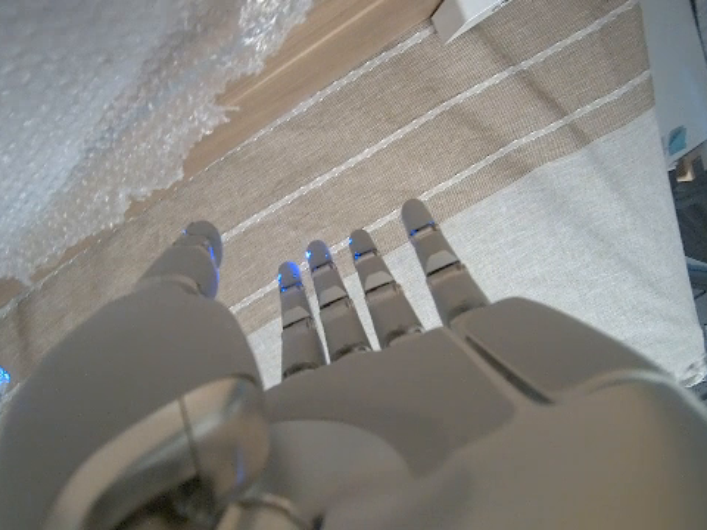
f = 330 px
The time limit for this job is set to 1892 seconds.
Prompt: Tell me if the Bubble Wrap at <16, 119> is nearer to the camera than 7 cm.
Response: nope

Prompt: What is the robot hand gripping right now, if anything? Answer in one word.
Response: Nothing

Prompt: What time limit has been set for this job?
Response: The time limit is set to 1892 seconds.

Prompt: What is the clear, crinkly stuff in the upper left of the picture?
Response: It looks like a sheet of bubble wrap.

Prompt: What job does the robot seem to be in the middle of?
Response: Possibly handling packing material

